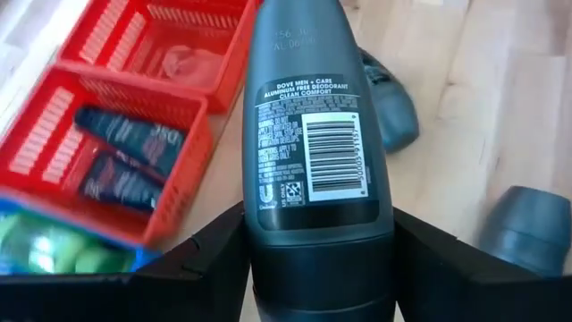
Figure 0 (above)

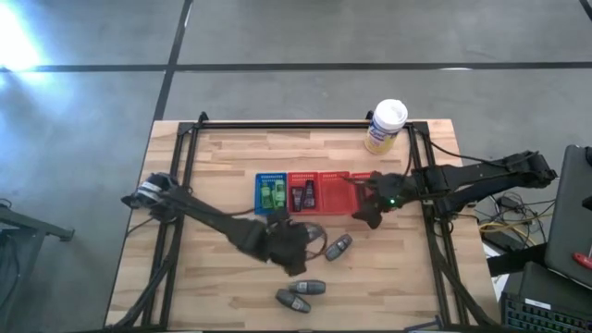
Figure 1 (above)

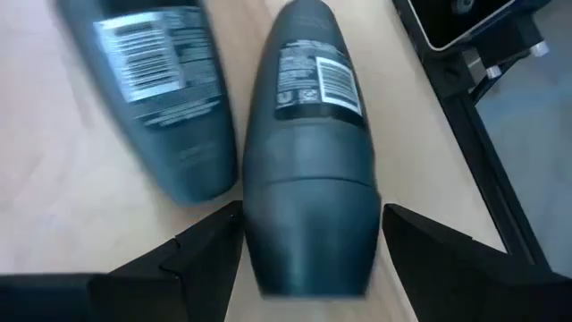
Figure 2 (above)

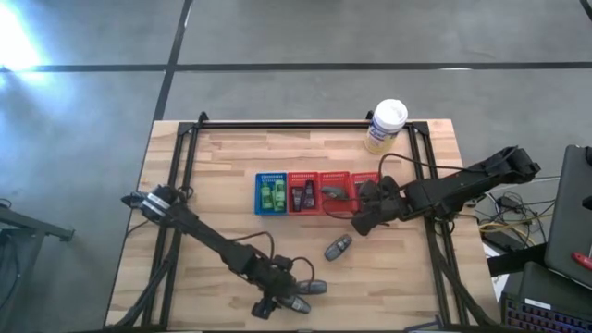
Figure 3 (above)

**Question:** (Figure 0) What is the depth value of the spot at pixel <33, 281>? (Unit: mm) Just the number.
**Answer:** 35

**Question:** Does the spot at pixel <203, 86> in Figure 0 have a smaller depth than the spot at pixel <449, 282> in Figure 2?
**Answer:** No

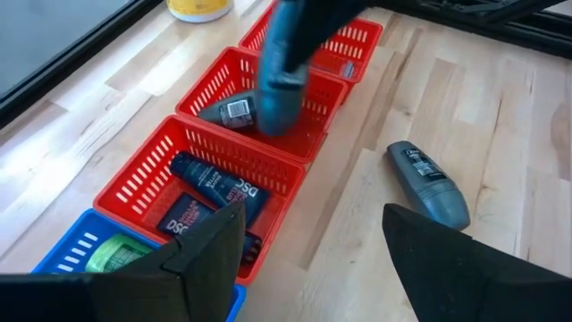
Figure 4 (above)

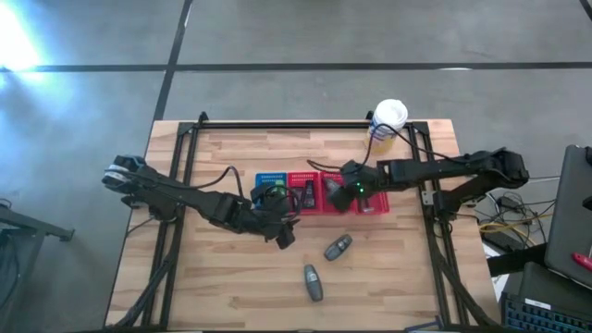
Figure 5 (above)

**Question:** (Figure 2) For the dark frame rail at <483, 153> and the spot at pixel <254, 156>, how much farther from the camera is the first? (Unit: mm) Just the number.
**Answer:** 51

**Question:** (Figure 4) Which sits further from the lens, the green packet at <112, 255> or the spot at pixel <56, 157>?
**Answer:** spot at pixel <56, 157>

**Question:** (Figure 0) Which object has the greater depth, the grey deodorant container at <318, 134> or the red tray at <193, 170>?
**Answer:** red tray

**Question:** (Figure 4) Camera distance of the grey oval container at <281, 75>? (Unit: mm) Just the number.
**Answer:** 232

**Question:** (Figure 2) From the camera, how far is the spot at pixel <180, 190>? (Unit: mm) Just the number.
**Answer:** 95

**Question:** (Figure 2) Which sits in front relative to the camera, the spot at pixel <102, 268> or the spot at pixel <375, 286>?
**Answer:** spot at pixel <102, 268>

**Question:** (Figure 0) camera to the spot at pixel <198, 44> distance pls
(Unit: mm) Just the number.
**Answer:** 296

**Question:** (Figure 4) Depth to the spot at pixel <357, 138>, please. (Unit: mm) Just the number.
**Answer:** 347

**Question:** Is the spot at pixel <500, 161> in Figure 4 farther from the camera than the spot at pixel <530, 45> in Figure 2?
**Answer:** Yes

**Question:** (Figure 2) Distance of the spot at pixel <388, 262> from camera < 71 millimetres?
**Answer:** No

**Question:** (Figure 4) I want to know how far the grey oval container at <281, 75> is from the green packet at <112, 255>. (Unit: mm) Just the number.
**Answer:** 196

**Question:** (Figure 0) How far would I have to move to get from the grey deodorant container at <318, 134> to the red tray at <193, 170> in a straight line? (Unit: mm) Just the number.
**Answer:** 167

